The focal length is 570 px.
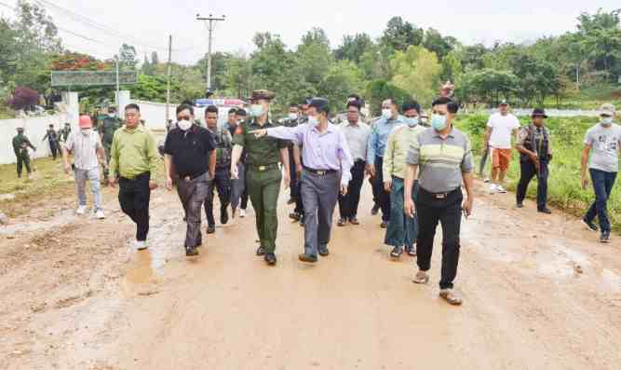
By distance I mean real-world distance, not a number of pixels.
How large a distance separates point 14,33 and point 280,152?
124ft

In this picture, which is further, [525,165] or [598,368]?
[525,165]

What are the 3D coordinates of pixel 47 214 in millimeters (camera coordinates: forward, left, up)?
(10227, 4691, -530)

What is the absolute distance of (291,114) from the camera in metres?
12.7

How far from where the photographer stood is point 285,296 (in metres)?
5.44

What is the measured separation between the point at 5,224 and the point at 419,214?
22.9 feet

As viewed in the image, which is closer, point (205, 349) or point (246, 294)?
point (205, 349)

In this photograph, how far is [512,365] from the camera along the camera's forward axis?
4.12 m

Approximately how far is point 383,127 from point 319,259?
266 centimetres

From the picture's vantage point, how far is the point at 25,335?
457cm

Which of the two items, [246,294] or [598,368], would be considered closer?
[598,368]

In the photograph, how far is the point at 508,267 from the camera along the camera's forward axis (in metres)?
6.77

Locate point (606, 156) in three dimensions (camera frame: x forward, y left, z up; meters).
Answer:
(8.20, -4.22, 0.41)

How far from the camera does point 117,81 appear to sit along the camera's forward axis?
36.8 m

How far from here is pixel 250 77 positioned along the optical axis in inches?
2178

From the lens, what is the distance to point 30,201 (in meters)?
11.9

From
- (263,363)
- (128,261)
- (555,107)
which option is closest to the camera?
(263,363)

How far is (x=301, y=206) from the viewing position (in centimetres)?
928

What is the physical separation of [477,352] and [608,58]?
79.7m

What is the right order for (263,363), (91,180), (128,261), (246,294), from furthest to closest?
(91,180) → (128,261) → (246,294) → (263,363)

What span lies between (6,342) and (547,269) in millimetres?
5634

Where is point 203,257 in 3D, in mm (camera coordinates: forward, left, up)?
(6945, 1295, -878)

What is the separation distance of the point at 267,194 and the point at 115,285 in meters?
1.89
